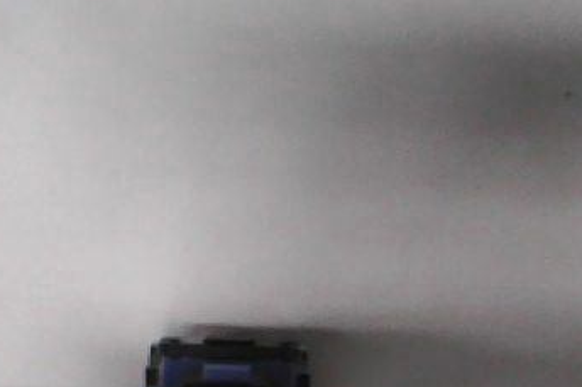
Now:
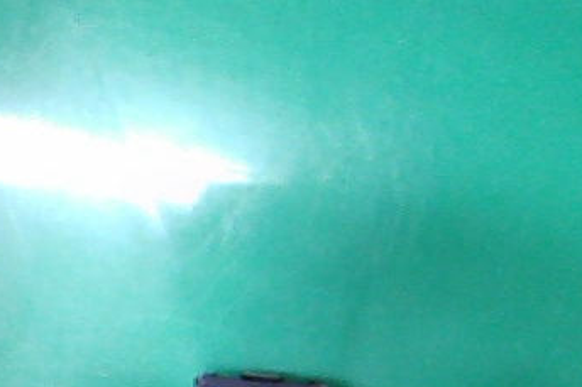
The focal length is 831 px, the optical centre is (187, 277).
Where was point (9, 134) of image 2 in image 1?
out of view
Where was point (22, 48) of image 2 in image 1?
out of view
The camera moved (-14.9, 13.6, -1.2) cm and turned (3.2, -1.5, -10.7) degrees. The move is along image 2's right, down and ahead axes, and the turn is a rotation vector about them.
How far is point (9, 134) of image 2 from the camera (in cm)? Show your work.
In image 1: out of view, so can't triangulate
Depth ≈ 20.6 cm
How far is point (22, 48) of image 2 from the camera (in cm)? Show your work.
In image 1: out of view, so can't triangulate
Depth ≈ 20.4 cm
